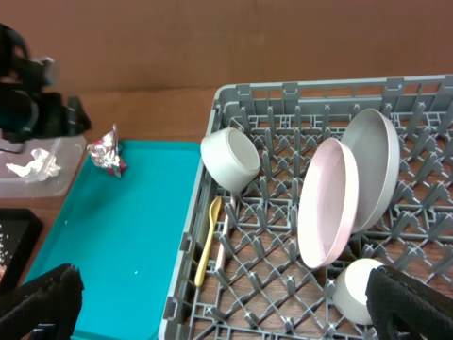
The straight-line distance between the gripper tips and the white cup at 229,154 is 16.1 inches.
